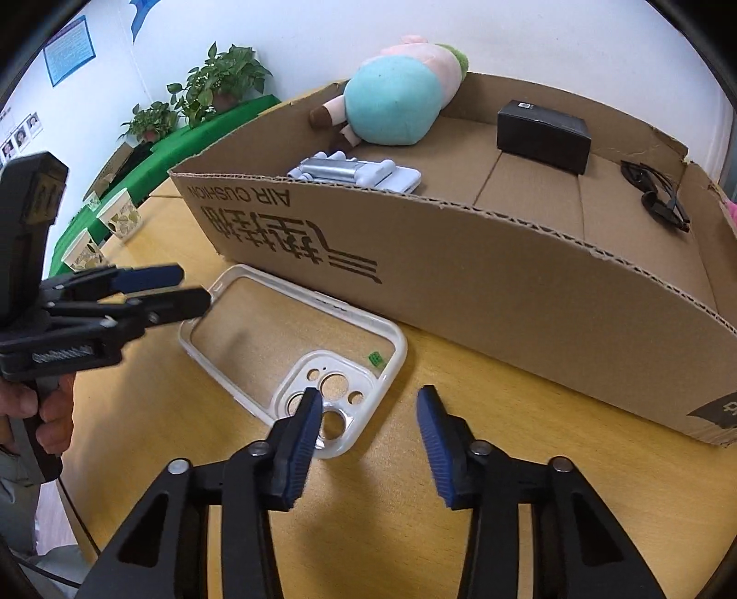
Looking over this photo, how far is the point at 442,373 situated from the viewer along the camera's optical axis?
0.130 meters

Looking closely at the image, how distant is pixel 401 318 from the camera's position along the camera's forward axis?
0.138 metres

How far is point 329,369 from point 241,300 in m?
0.087

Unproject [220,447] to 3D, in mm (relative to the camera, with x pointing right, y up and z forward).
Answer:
(-80, -70, 126)

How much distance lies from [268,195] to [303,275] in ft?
0.192

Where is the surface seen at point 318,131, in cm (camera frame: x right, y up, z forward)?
(-5.1, 18.7, 23.8)

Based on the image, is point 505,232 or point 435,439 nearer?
point 505,232

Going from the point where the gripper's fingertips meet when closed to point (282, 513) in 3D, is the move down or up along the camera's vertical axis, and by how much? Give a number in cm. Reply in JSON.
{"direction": "down", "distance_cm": 5.4}

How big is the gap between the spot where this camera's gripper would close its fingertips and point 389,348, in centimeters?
2.6

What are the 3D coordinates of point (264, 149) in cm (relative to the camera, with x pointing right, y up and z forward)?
(-9.1, 14.4, 20.1)

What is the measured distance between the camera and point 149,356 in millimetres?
171

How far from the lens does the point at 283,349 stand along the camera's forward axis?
0.499 ft

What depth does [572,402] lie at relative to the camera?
10.7 centimetres

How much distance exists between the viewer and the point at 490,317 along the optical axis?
0.321 ft

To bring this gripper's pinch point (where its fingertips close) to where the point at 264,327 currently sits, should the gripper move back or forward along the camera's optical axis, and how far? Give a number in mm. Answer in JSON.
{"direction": "forward", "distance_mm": 33}

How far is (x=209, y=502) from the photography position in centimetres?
6.0

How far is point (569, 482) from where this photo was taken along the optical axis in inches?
2.11

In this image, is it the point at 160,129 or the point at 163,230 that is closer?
the point at 163,230

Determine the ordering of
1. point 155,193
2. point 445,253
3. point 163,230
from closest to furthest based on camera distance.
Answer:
point 445,253, point 163,230, point 155,193

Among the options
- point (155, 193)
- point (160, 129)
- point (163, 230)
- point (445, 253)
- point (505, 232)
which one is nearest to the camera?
point (505, 232)

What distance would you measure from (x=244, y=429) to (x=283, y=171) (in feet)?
0.715

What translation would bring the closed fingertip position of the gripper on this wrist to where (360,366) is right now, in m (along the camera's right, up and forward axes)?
(-0.005, 0.012, 0.008)

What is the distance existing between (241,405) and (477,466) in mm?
121

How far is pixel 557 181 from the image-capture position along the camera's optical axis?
0.197 metres

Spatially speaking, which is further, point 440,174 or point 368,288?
point 440,174

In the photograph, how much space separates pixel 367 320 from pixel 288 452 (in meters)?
0.082

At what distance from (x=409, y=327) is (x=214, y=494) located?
4.59 inches
